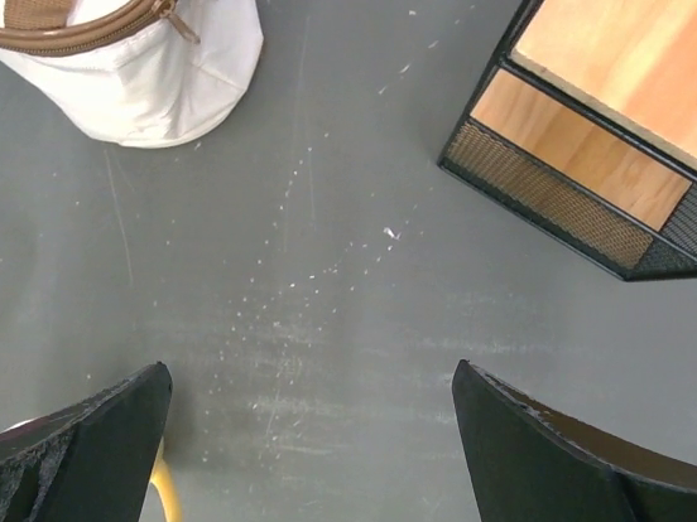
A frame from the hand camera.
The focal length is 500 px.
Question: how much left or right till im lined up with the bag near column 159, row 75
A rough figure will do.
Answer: left: 0.08 m

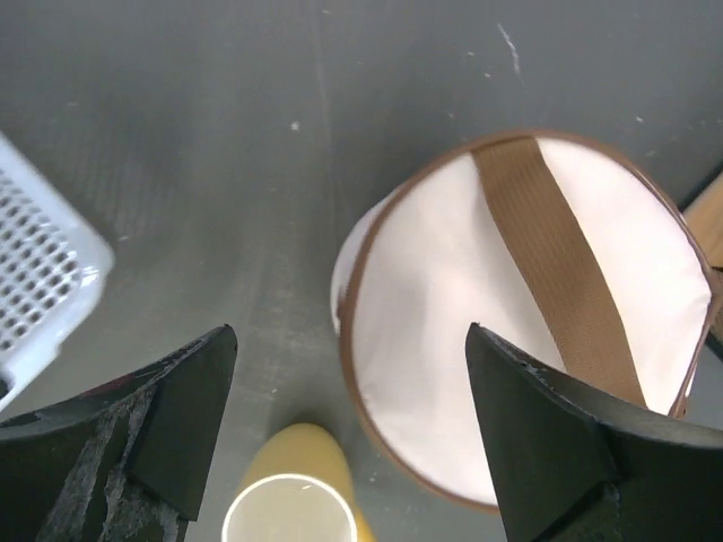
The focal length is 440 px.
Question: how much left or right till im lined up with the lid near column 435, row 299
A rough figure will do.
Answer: right: 0.03 m

